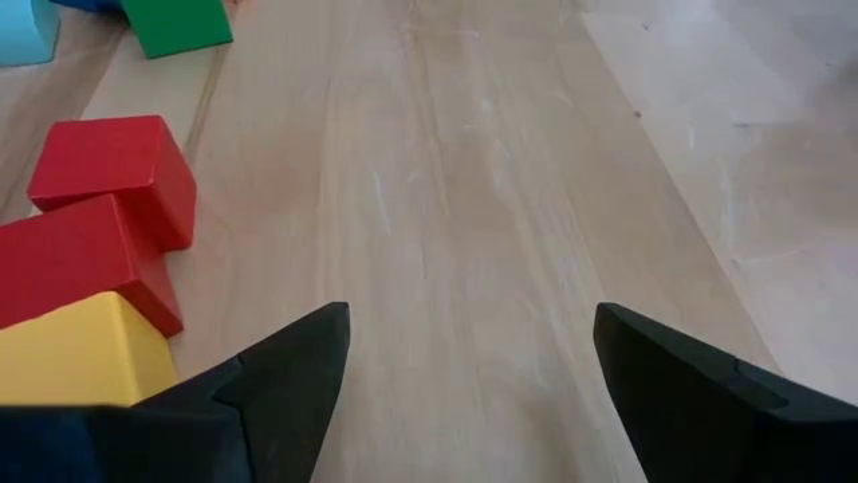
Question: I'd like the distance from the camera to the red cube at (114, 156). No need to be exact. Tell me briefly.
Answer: I'd estimate 12 centimetres.

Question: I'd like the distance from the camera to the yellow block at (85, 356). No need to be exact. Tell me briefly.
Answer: I'd estimate 9 centimetres.

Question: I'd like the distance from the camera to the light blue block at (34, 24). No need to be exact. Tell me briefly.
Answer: I'd estimate 18 centimetres.

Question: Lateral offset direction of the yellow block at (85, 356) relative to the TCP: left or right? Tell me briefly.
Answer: Left, I think.

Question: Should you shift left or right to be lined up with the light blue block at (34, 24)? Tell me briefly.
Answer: Should be left.

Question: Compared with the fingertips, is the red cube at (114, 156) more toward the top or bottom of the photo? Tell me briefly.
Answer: The red cube at (114, 156) is nearer the top of the photo than the fingertips.

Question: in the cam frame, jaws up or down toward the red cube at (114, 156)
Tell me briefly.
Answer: Needs to go up.

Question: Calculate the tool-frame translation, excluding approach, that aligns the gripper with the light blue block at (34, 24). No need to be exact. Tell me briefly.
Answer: Shift 18 centimetres left and 8 centimetres up.

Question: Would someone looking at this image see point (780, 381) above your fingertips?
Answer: No.

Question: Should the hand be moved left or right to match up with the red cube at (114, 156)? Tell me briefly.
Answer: Left, that's it.

